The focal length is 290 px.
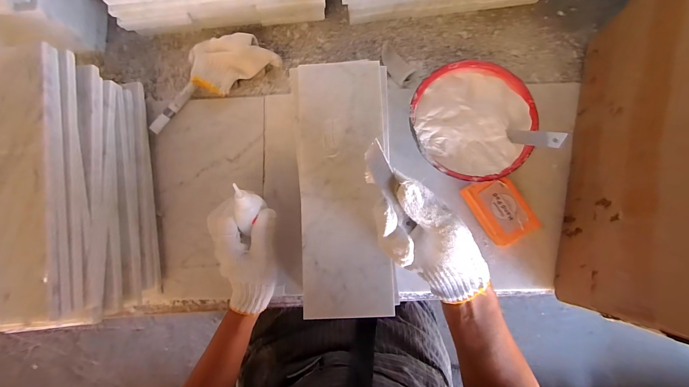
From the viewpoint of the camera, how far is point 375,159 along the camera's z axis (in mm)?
261

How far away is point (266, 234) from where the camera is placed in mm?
366

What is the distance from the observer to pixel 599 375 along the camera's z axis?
1.080m

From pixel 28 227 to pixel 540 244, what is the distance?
618mm

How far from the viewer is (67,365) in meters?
1.251

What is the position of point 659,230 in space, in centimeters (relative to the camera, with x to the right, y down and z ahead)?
(29.4, 3.5, 27.4)

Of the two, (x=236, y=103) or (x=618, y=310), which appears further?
(x=236, y=103)

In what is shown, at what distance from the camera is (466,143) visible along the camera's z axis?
401mm

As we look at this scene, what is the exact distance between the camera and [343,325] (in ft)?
1.628

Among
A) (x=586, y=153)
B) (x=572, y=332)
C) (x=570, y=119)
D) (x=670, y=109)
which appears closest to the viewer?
(x=670, y=109)

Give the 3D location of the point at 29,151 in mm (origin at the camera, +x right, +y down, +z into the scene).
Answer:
(-340, -45, 317)

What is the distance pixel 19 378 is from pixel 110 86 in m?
1.675

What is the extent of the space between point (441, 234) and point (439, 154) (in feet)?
0.535

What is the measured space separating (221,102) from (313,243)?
0.285 meters

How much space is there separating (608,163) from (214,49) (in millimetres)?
555

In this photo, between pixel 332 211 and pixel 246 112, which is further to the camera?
pixel 246 112

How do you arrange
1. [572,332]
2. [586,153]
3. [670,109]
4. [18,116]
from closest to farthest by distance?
1. [670,109]
2. [18,116]
3. [586,153]
4. [572,332]

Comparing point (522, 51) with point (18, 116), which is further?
point (522, 51)

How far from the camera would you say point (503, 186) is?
0.401m

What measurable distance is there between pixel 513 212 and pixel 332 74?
30.0cm

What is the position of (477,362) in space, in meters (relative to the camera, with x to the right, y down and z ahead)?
(0.136, 0.174, 0.303)

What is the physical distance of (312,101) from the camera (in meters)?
0.366

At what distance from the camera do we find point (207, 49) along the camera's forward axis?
18.03 inches
